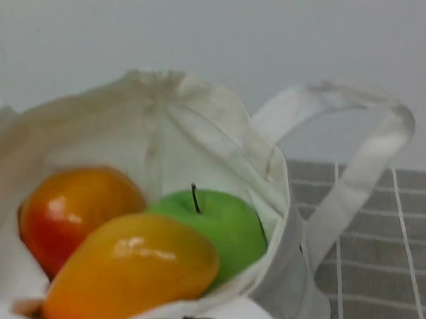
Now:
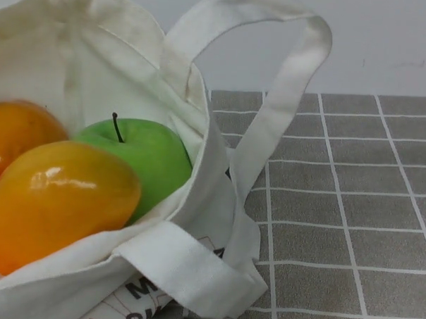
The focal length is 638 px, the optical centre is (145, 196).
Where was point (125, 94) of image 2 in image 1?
[204, 165]
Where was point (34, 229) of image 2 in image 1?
[112, 289]
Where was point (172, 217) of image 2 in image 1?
[248, 294]
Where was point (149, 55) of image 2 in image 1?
[229, 128]
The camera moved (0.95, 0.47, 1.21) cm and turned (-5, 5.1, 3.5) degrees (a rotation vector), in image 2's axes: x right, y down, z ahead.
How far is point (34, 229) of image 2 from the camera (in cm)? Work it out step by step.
In image 1: (112, 289)
Lens distortion: small
With the camera's turn undone = (112, 289) rotated by (5, -5.1, -3.5) degrees = (59, 237)
Parallax in x = 59 - 34 = 25 px
Pixels from centre = 59 - 145 = -86 px
Depth = (focal length * move right - pixels from centre * move ahead) / parallax = (638 * 0.95 - (-86) * 1.21) / 25 = (606.1 - (-104.06)) / 25 = 710.16 / 25 = 28.4 cm
